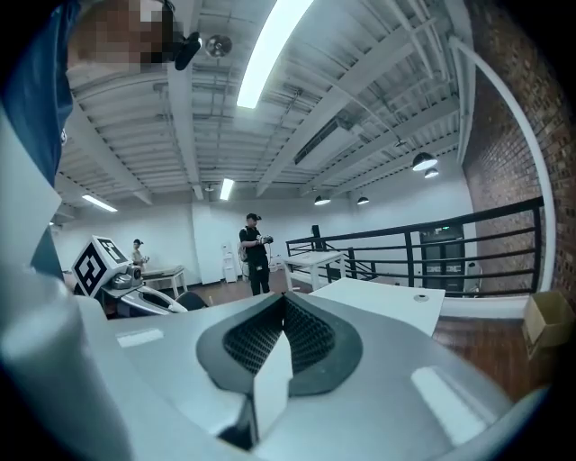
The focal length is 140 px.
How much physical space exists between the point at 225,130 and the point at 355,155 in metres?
2.88

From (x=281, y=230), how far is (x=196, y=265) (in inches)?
111.43

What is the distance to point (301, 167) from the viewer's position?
9.484 ft

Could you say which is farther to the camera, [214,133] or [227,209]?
[227,209]

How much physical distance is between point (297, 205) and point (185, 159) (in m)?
3.74

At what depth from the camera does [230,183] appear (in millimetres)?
2463

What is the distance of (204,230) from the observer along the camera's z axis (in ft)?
11.74

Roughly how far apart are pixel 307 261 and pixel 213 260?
10.191ft

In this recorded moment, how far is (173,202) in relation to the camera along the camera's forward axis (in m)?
3.30

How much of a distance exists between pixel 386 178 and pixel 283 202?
4.20 m

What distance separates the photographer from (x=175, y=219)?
3302 mm

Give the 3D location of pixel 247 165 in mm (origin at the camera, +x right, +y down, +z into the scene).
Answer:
(-911, -1465, 2996)

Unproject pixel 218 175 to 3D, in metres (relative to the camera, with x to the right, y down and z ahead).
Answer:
(-1.713, -1.307, 3.094)

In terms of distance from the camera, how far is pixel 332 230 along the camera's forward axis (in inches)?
213.93

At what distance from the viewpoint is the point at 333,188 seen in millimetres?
5504

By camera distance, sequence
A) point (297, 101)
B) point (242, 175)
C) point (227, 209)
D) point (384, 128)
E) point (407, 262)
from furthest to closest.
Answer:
point (227, 209), point (242, 175), point (384, 128), point (297, 101), point (407, 262)

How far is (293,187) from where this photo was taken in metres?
4.94

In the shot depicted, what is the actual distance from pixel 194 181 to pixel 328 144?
2.80 metres

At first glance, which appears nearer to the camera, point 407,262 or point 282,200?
point 407,262

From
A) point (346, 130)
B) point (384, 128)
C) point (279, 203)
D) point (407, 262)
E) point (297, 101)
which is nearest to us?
point (407, 262)

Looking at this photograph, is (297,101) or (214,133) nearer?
(297,101)

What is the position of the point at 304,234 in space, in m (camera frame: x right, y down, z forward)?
(0.654, 0.266, 4.881)

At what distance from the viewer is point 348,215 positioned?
595.8cm
